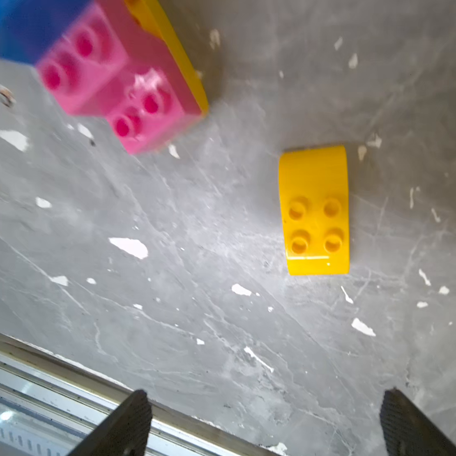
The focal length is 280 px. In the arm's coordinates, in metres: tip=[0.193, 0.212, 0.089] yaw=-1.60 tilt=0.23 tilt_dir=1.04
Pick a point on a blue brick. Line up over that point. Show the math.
Blue brick: pixel (12, 29)
Where the gripper would land: (288, 285)
Error right in the picture ≈ -0.076 m
Error up in the picture ≈ 0.107 m
Picture right, in the arm's axes = (cos(yaw), sin(yaw)) = (cos(-1.60), sin(-1.60)) = (-0.029, -1.000)
Picture up, in the arm's axes = (-sin(yaw), cos(yaw)) = (1.000, -0.029)
Move = error right * picture right + error up * picture up = -0.076 * (-0.029, -1.000) + 0.107 * (1.000, -0.029) = (0.109, 0.073) m
New position = tip + move = (0.193, 0.212) + (0.109, 0.073) = (0.302, 0.285) m
Length of the move = sqrt(0.109^2 + 0.073^2) = 0.131 m
Already lined up (within 0.02 m)? 0.131 >= 0.02, so no
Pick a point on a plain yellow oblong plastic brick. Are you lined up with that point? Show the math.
Plain yellow oblong plastic brick: pixel (313, 171)
Where the gripper would land: (288, 285)
Error right in the picture ≈ 0.011 m
Error up in the picture ≈ 0.066 m
Picture right, in the arm's axes = (cos(yaw), sin(yaw)) = (cos(-1.60), sin(-1.60)) = (-0.029, -1.000)
Picture up, in the arm's axes = (-sin(yaw), cos(yaw)) = (1.000, -0.029)
Move = error right * picture right + error up * picture up = 0.011 * (-0.029, -1.000) + 0.066 * (1.000, -0.029) = (0.066, -0.013) m
New position = tip + move = (0.193, 0.212) + (0.066, -0.013) = (0.259, 0.199) m
Length of the move = sqrt(0.066^2 + (-0.013)^2) = 0.067 m
Lined up (within 0.02 m)? 0.067 >= 0.02, so no
